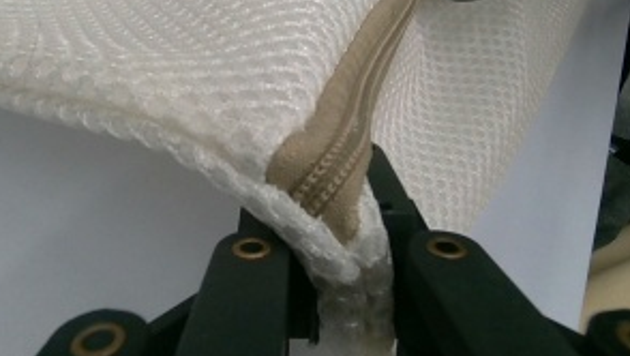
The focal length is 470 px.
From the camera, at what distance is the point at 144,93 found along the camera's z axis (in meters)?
0.078

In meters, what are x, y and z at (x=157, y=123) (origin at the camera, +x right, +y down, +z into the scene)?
(-0.027, -0.009, 0.077)

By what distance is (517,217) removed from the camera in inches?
6.99

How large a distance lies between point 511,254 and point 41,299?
5.85 inches

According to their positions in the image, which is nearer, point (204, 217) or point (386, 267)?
point (386, 267)

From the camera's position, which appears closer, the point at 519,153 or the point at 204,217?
the point at 204,217

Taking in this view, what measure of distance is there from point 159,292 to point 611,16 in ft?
0.897

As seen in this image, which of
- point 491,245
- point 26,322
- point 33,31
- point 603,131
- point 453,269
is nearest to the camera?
point 453,269

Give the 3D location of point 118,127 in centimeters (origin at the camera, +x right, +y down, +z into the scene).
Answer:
(-3.5, -0.9, 8.0)

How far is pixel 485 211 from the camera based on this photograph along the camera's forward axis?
6.84 inches

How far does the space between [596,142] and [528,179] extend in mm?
49

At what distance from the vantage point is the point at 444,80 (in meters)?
0.166

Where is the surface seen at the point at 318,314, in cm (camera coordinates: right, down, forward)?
(0.0, 2.3, 8.1)

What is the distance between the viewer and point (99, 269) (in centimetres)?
12.8

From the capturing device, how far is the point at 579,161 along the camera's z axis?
0.203 m

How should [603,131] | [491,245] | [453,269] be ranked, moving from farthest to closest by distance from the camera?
[603,131] → [491,245] → [453,269]

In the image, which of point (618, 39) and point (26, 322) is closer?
point (26, 322)

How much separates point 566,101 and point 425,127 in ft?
0.362

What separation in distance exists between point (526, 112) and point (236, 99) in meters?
0.130

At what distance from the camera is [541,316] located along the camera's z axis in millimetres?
59

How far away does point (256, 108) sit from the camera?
0.258 ft

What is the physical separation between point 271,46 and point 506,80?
0.373ft

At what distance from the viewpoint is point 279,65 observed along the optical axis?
8.5cm
